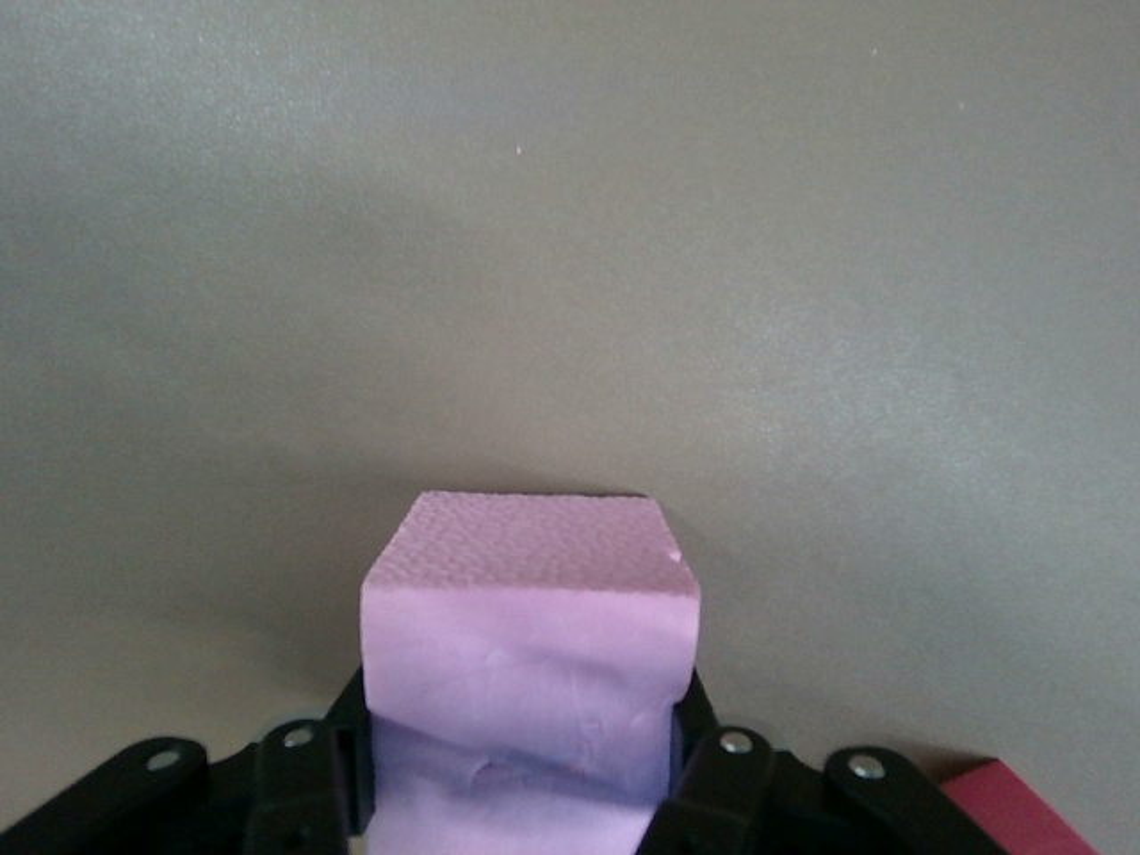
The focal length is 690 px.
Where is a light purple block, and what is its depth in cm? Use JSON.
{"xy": [528, 622], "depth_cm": 11.6}
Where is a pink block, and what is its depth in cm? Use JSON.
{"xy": [991, 793], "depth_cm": 19.0}
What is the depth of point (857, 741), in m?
0.194
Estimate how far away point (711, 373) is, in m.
0.172
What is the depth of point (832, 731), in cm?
19.3
